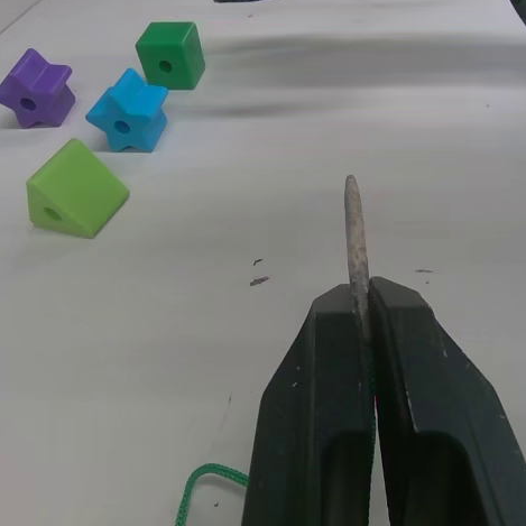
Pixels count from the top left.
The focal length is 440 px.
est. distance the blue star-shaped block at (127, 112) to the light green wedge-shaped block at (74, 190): 5 cm
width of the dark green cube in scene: 4 cm
